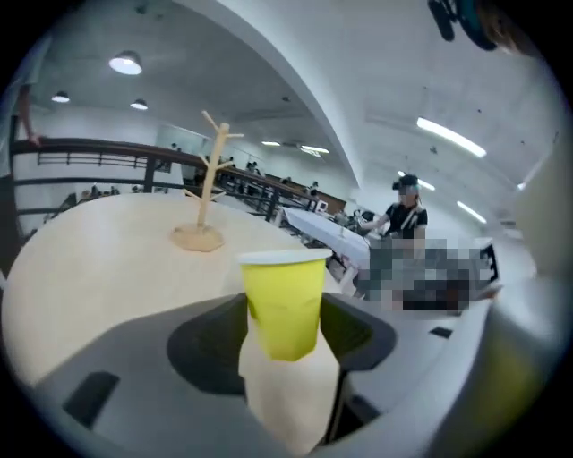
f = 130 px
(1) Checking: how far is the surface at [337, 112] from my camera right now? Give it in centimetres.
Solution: about 167.8 cm
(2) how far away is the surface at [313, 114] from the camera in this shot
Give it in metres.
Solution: about 1.536 m
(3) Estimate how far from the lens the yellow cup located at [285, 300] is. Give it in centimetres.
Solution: about 7.7 cm
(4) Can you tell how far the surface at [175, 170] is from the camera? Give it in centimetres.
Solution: about 348.7 cm
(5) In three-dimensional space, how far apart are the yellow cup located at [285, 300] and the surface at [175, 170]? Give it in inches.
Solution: about 210.1 in
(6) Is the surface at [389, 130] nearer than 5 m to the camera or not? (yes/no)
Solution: yes
